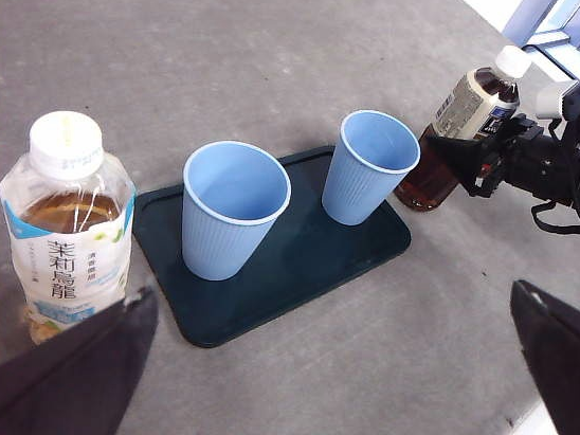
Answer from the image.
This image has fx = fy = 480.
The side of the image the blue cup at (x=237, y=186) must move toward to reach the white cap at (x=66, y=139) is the left.
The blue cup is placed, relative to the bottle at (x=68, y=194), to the right in this shot.
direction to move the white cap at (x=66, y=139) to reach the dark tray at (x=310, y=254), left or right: right
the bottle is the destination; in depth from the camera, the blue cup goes closer
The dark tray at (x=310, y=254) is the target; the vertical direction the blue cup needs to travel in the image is down.
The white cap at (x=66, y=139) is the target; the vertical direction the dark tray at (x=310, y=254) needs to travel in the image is up.
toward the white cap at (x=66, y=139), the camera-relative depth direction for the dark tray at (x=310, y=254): closer
